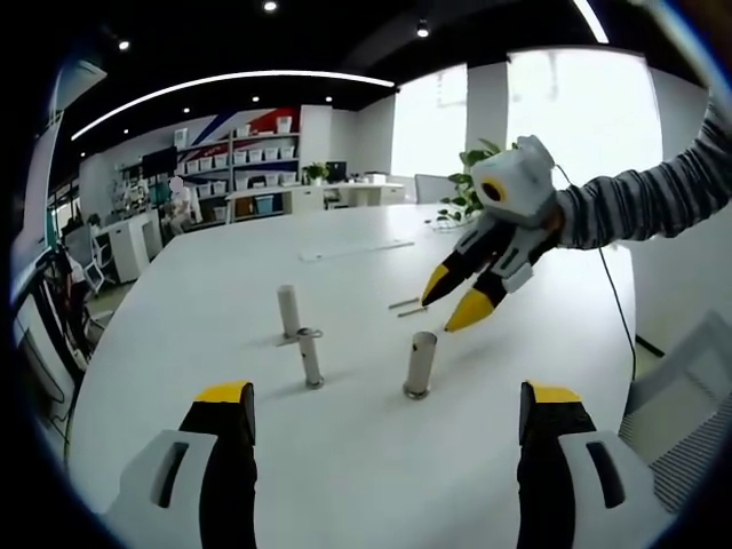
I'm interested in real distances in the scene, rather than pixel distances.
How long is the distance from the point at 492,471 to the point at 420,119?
4.70 m

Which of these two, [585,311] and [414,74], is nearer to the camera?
[585,311]

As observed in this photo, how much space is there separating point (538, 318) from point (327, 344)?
319 millimetres

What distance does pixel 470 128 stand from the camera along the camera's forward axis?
8.579ft

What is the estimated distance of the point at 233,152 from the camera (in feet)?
12.45

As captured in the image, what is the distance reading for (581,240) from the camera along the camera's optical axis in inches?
7.51

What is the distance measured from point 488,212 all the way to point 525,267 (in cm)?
8.6

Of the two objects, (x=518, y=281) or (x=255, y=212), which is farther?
(x=255, y=212)

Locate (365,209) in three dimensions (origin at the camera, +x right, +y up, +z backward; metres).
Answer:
(-0.077, 0.348, -1.158)

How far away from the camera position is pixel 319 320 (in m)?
0.31

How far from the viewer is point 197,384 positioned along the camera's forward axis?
0.18 m

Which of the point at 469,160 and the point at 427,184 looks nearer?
the point at 469,160

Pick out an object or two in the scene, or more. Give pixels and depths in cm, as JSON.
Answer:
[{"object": "bare pin", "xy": [422, 364], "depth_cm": 18.7}]

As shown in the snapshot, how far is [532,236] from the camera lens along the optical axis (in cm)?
19.4

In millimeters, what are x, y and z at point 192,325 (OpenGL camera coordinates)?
(-269, -64, -265)

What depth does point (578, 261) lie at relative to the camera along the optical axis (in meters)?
0.64

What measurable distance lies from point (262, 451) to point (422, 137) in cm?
452.3

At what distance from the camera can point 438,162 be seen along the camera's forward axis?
11.576ft
